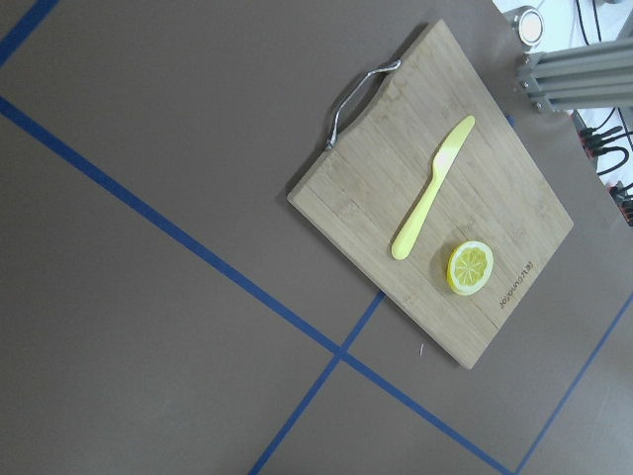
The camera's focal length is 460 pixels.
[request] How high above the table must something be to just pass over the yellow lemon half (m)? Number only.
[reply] 0.033
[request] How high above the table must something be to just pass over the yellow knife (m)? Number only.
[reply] 0.021
